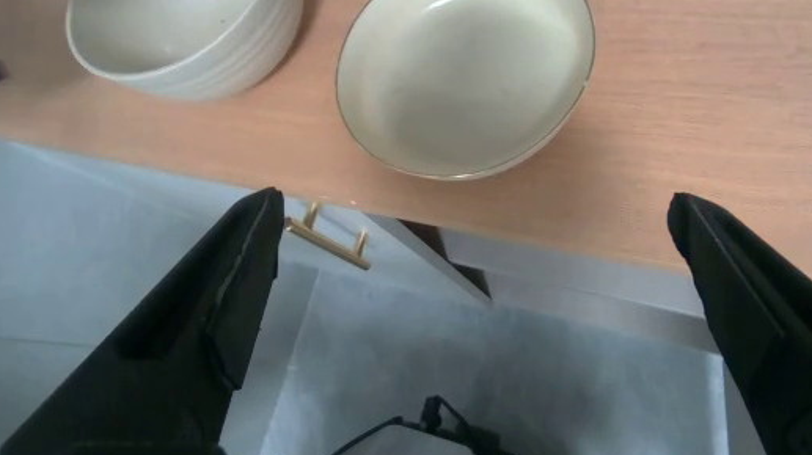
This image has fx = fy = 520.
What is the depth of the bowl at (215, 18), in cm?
32.8
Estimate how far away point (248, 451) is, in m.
1.088
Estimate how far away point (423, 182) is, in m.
0.291
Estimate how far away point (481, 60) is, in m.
0.313
